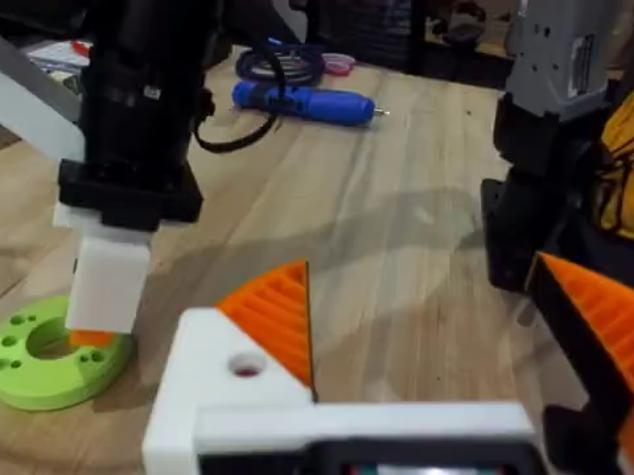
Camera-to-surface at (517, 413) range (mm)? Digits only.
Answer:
105
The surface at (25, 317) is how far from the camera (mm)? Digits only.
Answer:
328
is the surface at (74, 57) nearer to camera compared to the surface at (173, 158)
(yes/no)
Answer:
No
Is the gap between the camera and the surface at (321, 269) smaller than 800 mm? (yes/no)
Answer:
Yes
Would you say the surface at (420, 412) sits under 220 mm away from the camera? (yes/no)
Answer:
Yes
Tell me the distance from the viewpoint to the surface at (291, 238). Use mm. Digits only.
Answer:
467
